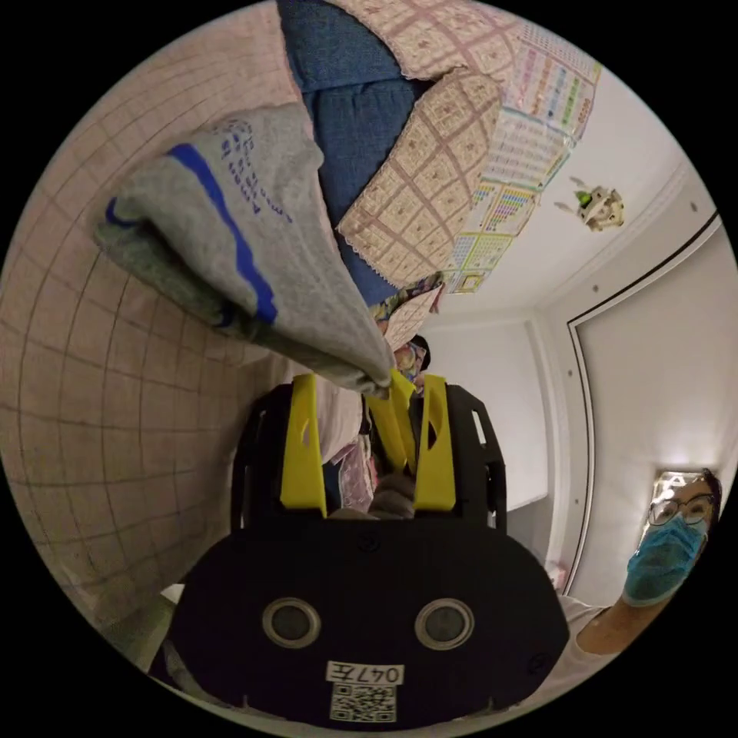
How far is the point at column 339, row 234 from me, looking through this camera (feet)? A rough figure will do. Somewhere near 2 feet.
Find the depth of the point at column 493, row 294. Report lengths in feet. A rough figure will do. Roughly 7 feet.
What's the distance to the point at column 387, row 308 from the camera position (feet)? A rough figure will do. 5 feet, roughly.
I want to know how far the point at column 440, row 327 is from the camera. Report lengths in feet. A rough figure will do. 9 feet, roughly.
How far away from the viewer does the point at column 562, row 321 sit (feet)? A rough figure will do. The camera is 7 feet from the point at column 562, row 321.
